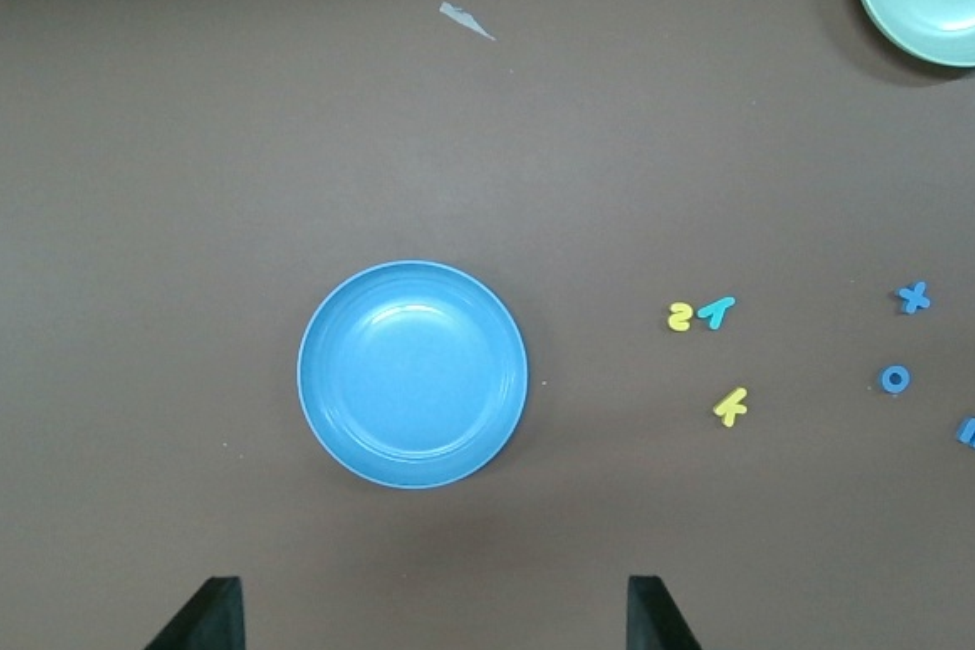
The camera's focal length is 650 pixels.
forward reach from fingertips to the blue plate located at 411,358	41.3 centimetres
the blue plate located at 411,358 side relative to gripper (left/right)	Left
